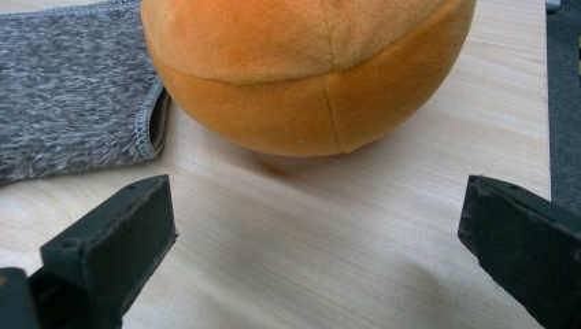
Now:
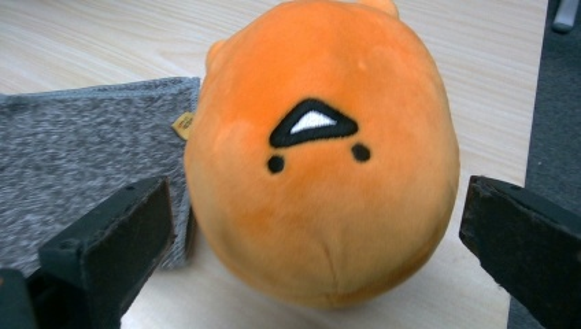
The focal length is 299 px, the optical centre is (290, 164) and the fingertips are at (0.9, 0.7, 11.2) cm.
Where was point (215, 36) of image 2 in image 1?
out of view
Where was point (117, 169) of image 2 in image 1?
[74, 70]
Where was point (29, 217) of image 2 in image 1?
out of view
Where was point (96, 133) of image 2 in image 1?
[52, 43]
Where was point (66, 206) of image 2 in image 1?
[11, 108]
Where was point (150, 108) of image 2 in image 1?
[116, 22]
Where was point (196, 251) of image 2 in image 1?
[168, 149]
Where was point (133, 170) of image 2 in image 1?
[93, 70]
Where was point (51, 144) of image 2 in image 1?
[0, 57]
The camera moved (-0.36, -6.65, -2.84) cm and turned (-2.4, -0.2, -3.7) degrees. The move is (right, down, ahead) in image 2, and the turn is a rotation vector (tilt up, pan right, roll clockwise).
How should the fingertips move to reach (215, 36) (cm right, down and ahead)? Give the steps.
In image 1: out of view, so can't triangulate
Estimated depth ≈ 28.1 cm
Right of the camera = (x - centre x) * depth / focal length = (215 - 290) * 28.1 / 299 = -7.0 cm
Down from the camera = (y - centre y) * depth / focal length = (36 - 164) * 28.1 / 299 = -12.0 cm
From the fingertips = (right, down, depth) - fingertips = (-7.0, -12.0, 28.1) - (0.9, 0.7, 11.2) = (-7.9, -12.7, 16.9) cm
Between the fingers? no
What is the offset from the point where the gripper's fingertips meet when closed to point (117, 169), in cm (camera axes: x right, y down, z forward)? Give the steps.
In image 1: (74, 70)
Lens distortion: small
Without the rotation = (74, 70) rotated by (2.4, 0.2, 3.7) degrees = (79, 42)
Parallax in y = 42 - 169 = -127 px
Pixels from centre = 42 - 164 = -122 px
Depth = (focal length * move down - pixels from centre * move ahead) / parallax = (299 * (-6.65) - (-122) * (-2.84)) / (-127) = (-1988.35 - 346.48) / (-127) = -2334.83 / (-127) = 18.4 cm
Right of the camera = (x - centre x) * depth / focal length = (117 - 290) * 18.4 / 299 = -10.6 cm
Down from the camera = (y - centre y) * depth / focal length = (169 - 164) * 18.4 / 299 = 0.3 cm
From the fingertips = (right, down, depth) - fingertips = (-10.6, 0.3, 18.4) - (0.9, 0.7, 11.2) = (-11.5, -0.4, 7.2) cm
Between the fingers? no
